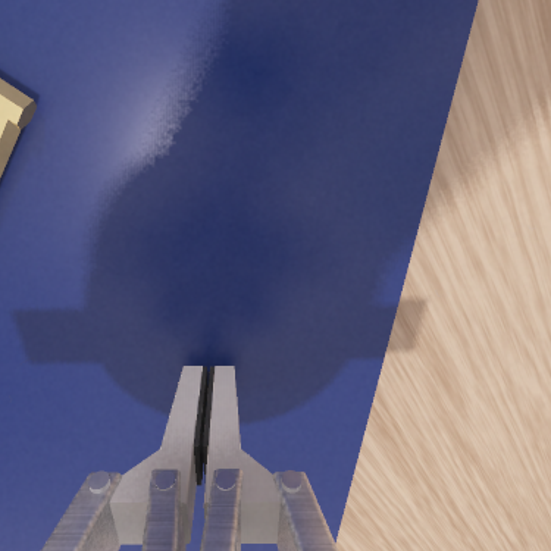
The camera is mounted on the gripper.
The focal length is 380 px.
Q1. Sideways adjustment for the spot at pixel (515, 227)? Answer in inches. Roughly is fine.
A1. Roughly 4 in right for the spot at pixel (515, 227).

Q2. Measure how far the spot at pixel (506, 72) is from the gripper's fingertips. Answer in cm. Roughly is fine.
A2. Roughly 12 cm.

